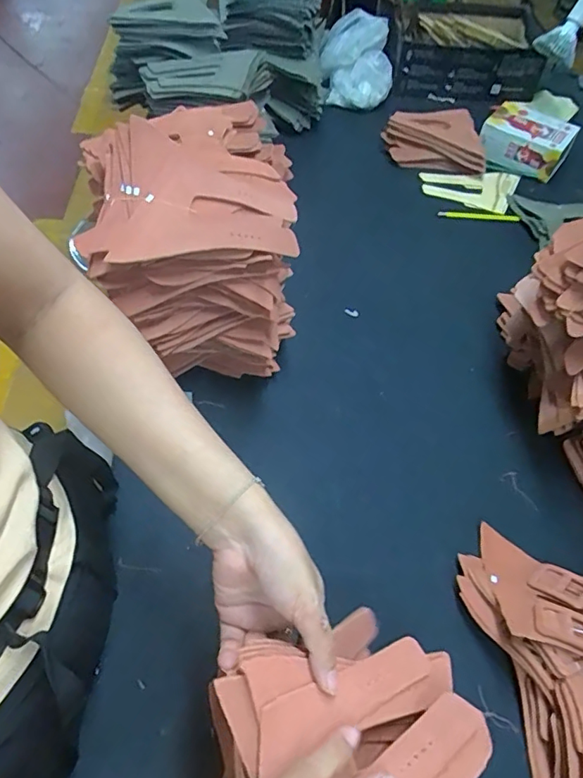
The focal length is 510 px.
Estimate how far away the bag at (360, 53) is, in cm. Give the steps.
Endpoints: (355, 8), (355, 110)
Physical span ~ 22.2 cm
Apparent span = 110 - 8 = 102 px
Distance from the camera = focal length * physical span / apparent span = 510 * 22.2 / 102 = 111.0 cm
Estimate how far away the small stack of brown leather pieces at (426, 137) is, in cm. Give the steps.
Endpoints: (383, 141), (481, 142)
Physical span ~ 19.3 cm
Apparent span = sqrt((481 - 383)**2 + (142 - 141)**2) = 98 px
Distance from the camera = focal length * physical span / apparent span = 510 * 19.3 / 98 = 100.4 cm
